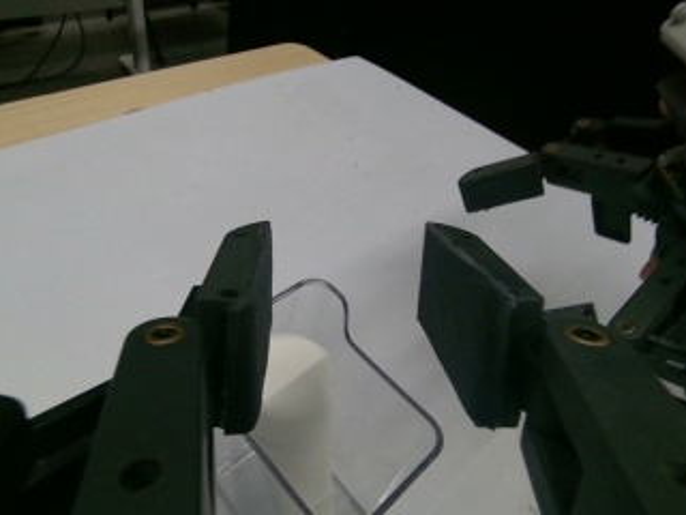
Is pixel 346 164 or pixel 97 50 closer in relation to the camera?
pixel 346 164

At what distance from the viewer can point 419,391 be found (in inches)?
9.58

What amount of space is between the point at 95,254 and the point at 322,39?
1.111 m

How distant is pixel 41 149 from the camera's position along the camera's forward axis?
0.314m

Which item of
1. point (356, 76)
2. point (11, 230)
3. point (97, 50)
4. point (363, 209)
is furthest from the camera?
point (97, 50)

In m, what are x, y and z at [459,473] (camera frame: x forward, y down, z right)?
(0.218, 0.100, 0.054)

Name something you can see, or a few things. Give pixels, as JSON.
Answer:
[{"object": "white block", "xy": [294, 404]}]

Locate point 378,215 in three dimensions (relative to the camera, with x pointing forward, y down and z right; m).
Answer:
(0.334, -0.030, 0.025)

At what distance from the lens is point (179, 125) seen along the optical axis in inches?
14.24

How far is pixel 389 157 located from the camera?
38.7 centimetres

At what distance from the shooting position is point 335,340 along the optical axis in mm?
149

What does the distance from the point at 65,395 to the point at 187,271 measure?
91 mm

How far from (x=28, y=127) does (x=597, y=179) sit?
40.2 centimetres

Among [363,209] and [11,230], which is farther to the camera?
[363,209]

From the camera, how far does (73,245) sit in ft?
0.859

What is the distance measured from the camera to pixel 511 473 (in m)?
0.222

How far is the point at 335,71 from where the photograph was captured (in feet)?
1.561

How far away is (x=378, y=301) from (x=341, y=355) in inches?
5.13
